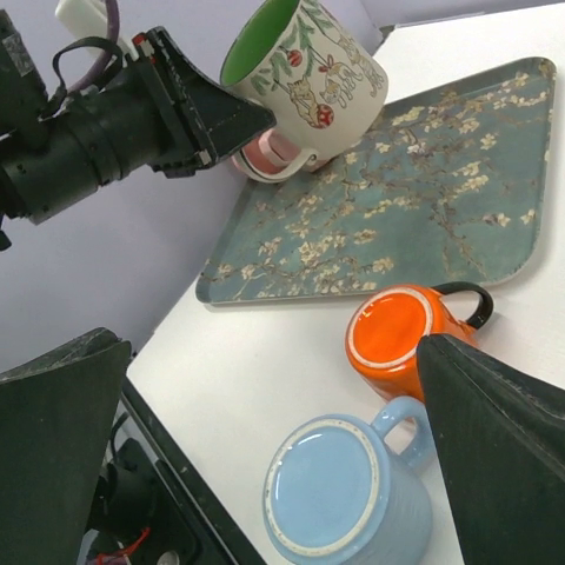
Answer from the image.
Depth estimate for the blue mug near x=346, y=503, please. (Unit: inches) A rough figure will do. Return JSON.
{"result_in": 13}
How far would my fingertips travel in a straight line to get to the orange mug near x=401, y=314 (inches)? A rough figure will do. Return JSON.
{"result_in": 10}
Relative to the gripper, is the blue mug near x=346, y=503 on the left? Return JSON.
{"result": false}
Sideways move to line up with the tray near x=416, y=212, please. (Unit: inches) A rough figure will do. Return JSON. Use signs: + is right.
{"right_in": 6}
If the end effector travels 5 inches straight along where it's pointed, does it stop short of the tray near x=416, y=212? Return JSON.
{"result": true}
